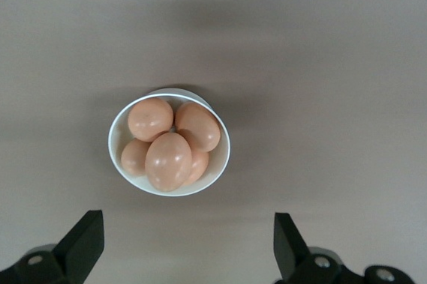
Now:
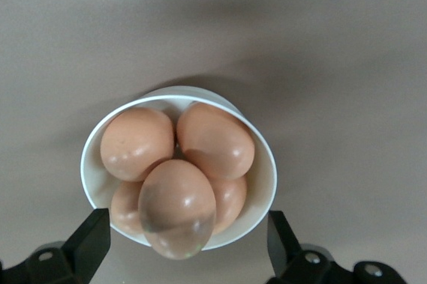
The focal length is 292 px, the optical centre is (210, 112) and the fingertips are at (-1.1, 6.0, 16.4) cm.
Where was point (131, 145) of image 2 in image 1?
[150, 119]
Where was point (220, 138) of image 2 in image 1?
[202, 125]
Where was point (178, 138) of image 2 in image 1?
[175, 121]
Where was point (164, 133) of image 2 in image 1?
[169, 116]
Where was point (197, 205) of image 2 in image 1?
[181, 162]
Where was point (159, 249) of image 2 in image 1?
[153, 183]
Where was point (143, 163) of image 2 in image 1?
[153, 131]
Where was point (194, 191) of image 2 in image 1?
[182, 153]
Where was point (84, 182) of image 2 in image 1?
[110, 136]
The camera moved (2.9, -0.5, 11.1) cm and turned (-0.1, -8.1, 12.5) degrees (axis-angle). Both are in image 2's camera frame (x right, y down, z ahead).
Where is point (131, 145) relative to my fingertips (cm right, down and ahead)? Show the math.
Same point in image 1: (150, 119)
Lens distortion: small
With the camera's turn undone = (150, 119) rotated by (0.1, 8.1, -12.5) degrees = (195, 127)
Shift in x = 195 − 131 = 64 px
Pixels from centre = 195 − 210 = -15 px
Depth = (focal length × move right − pixels from centre × move ahead) / shift = (292 × 2.9 − (-15) × 11.1) / 64 = (846.8 − (-166.5)) / 64 = 1013.3 / 64 = 15.8 cm
Right of the camera = (x − centre x) × depth / focal length = (131 − 210) × 15.8 / 292 = -4.3 cm
Down from the camera = (y − centre y) × depth / focal length = (145 − 112) × 15.8 / 292 = 1.8 cm
Offset = (right, down, depth) − fingertips = (-4.3, 1.8, 15.8) − (-1.1, 6.0, 16.4) = (-3.2, -4.2, -0.6) cm
Between the fingers? no
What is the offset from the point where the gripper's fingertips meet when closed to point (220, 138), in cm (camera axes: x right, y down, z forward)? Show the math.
Same point in image 1: (202, 125)
Lens distortion: small
With the camera's turn undone = (202, 125) rotated by (0.1, 8.1, -12.5) degrees = (246, 121)
Shift in x = 246 − 220 = 26 px
Pixels from centre = 246 − 210 = 36 px
Depth = (focal length × move right − pixels from centre × move ahead) / shift = (292 × 2.9 − 36 × 11.1) / 26 = (846.8 − 399.6) / 26 = 447.2 / 26 = 17.2 cm
Right of the camera = (x − centre x) × depth / focal length = (220 − 210) × 17.2 / 292 = 0.6 cm
Down from the camera = (y − centre y) × depth / focal length = (138 − 112) × 17.2 / 292 = 1.5 cm
Offset = (right, down, depth) − fingertips = (0.6, 1.5, 17.2) − (-1.1, 6.0, 16.4) = (1.7, -4.5, 0.8) cm
Between the fingers? no
